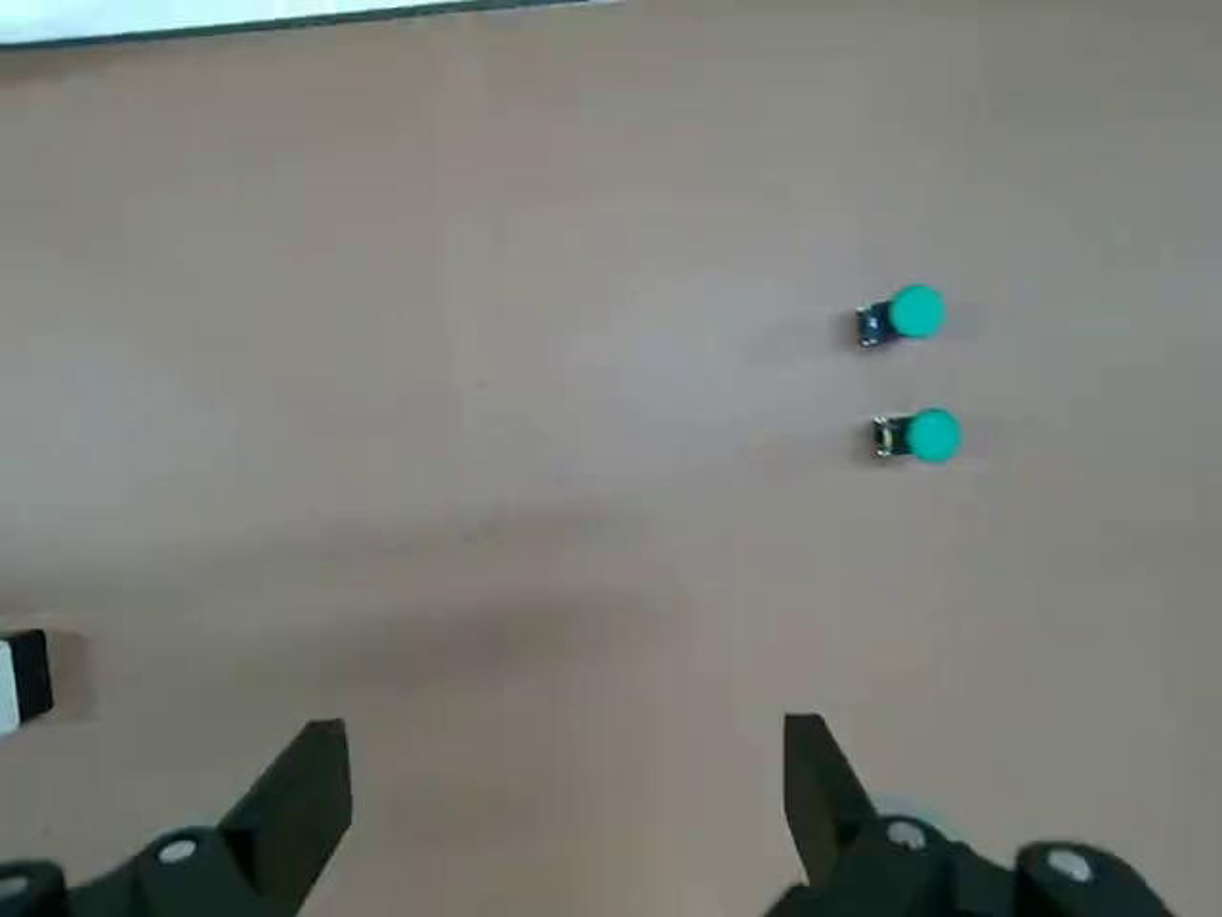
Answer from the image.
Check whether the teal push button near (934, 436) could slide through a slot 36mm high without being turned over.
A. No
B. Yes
A. No
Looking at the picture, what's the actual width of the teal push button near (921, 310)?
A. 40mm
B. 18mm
A. 40mm
